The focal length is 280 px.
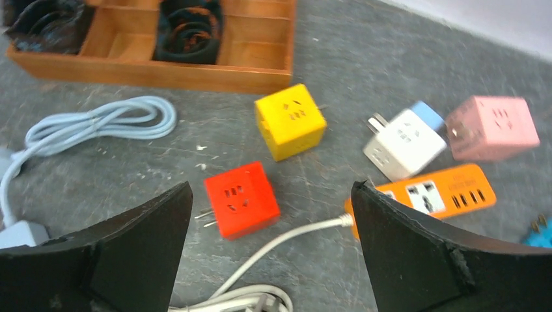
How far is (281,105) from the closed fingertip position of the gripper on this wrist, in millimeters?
173

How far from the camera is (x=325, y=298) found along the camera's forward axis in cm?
29.4

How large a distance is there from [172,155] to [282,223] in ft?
0.515

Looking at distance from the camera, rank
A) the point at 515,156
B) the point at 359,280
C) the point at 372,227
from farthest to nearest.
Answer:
the point at 515,156 > the point at 359,280 > the point at 372,227

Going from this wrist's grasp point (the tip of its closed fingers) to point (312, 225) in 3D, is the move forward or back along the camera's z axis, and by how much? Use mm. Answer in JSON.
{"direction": "forward", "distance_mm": 162}

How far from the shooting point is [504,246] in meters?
0.069

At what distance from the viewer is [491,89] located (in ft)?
1.296

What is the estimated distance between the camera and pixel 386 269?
0.345ft

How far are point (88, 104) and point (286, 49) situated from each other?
26.8 cm

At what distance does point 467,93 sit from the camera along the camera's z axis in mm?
391

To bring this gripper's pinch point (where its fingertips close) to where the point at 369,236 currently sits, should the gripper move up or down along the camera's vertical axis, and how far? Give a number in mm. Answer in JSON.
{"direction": "down", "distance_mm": 18}

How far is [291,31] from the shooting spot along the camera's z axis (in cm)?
36.0

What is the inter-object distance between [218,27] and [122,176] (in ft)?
0.699

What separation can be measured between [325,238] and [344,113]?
0.537ft

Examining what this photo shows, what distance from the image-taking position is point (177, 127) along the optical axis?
35.9cm

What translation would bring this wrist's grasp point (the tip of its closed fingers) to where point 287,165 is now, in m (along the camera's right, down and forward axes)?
(0.017, -0.006, 0.196)

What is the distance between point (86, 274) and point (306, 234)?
0.885 ft

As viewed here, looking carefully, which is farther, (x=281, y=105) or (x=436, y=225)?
(x=281, y=105)

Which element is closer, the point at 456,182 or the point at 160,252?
the point at 160,252

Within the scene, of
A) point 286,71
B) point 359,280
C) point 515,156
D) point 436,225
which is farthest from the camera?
point 515,156

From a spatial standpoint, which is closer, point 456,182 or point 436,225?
point 436,225

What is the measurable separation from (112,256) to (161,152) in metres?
0.288

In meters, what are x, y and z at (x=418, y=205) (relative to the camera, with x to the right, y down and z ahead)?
(0.155, 0.052, 0.300)

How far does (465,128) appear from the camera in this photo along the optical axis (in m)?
0.331

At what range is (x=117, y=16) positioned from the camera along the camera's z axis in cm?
37.7

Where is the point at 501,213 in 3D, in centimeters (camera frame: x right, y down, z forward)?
(27.0, 6.7, 33.2)

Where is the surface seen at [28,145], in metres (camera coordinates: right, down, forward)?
(-0.282, -0.013, 0.320)
